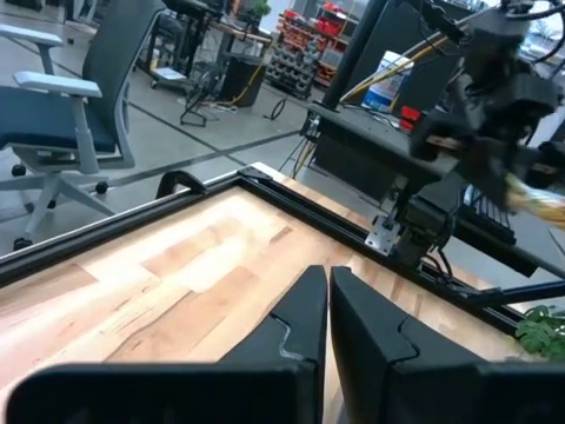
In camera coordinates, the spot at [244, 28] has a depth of 4.27 meters.
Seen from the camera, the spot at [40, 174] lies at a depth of 1.74 meters.
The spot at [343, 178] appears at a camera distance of 3.48 meters.
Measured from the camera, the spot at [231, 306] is 0.47 meters away.
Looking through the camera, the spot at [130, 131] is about 2.88 meters away.
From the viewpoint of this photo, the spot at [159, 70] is 3.94 meters away.
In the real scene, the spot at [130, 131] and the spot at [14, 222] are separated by 1.37 meters, point to point.
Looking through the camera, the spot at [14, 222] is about 1.68 meters away.
